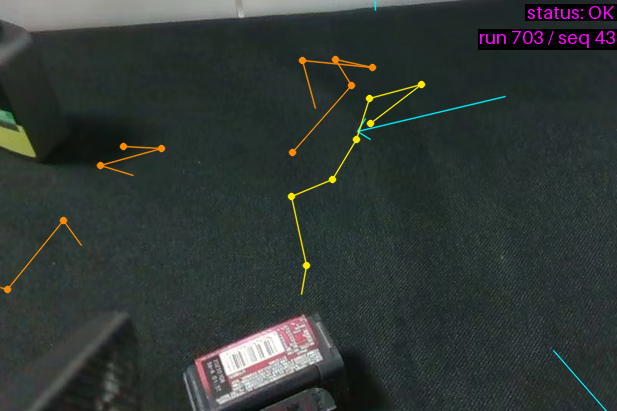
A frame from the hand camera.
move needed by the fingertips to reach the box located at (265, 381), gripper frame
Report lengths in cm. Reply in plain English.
That's 5.0 cm to the left, 15.7 cm down and 19.4 cm forward.
